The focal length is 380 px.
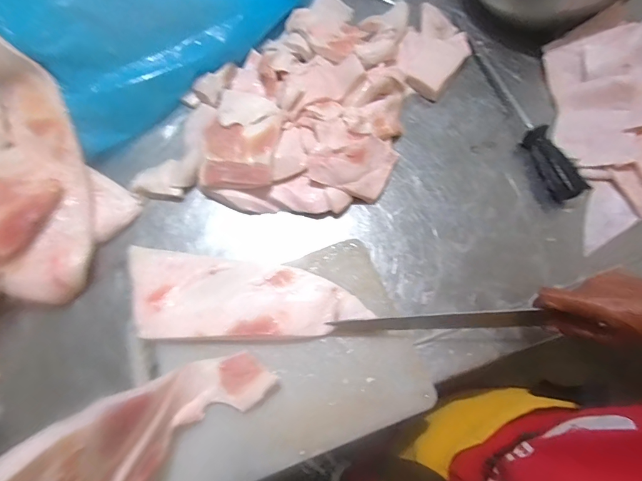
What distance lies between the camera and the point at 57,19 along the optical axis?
0.517m

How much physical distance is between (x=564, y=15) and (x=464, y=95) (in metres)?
0.202

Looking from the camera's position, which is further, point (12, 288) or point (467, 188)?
point (467, 188)

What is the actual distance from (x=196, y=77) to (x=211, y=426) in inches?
20.82

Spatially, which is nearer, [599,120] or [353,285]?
[353,285]

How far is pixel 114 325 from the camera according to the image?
1.677ft

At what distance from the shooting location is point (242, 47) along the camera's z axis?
2.131ft

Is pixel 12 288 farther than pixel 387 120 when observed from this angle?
No

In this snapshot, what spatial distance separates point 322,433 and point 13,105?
61.4 cm

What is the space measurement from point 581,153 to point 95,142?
0.743 meters

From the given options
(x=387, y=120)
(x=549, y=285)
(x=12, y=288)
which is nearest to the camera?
(x=12, y=288)

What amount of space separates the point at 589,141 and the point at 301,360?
0.545m

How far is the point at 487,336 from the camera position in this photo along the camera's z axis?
0.506 m

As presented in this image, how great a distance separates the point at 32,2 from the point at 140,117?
0.638 feet

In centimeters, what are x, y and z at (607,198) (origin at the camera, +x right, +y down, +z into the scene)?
(41.7, -6.1, 57.9)

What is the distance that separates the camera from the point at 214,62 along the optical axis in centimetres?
62.7

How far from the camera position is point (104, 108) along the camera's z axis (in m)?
0.564

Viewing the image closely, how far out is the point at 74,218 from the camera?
51.4cm

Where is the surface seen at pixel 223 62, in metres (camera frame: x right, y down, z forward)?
(-0.166, -0.302, 0.636)

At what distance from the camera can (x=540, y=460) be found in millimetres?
284

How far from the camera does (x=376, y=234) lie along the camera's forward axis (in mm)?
577

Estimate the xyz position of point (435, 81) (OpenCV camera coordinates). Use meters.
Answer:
(0.191, -0.268, 0.653)

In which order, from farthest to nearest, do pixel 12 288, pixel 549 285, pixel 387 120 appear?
pixel 387 120 > pixel 549 285 > pixel 12 288
